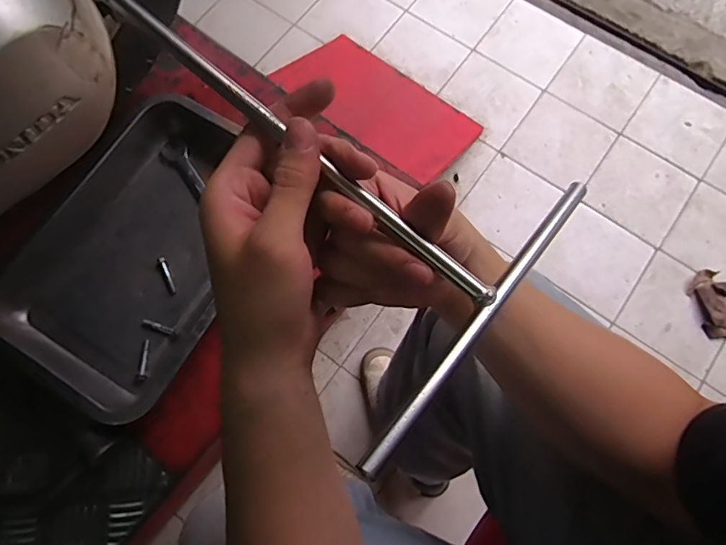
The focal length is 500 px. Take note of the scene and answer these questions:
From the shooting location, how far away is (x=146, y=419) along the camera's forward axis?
1.527ft

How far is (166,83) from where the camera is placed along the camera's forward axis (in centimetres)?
60.4

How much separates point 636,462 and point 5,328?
565 mm

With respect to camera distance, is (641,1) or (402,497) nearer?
(402,497)

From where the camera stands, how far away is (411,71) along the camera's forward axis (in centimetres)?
121.5

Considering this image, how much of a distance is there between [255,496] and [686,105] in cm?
130.5

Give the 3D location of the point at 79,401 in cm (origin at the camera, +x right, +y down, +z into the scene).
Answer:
(-25.2, 11.5, 44.2)

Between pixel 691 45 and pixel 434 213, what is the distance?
1447mm

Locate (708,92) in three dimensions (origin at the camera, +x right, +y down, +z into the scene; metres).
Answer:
(0.842, -0.439, 1.210)

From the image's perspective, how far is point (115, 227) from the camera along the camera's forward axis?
0.534 meters

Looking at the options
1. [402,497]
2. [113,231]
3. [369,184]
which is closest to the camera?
[369,184]

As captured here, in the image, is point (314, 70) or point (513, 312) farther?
point (314, 70)

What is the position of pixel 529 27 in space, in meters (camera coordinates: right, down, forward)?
(0.421, -0.618, 1.251)

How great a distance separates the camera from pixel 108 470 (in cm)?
45.8

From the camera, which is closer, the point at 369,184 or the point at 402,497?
the point at 369,184

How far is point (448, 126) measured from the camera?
1.130 meters

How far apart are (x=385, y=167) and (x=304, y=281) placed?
1.142 feet

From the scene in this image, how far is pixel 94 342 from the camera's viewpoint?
50.4 centimetres

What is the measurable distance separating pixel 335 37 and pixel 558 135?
59.6 cm

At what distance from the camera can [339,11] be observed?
1.271m

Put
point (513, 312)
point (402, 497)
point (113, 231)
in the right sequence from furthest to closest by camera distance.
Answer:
1. point (402, 497)
2. point (113, 231)
3. point (513, 312)

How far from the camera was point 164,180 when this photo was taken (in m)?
0.553

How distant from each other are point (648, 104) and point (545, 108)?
0.232m
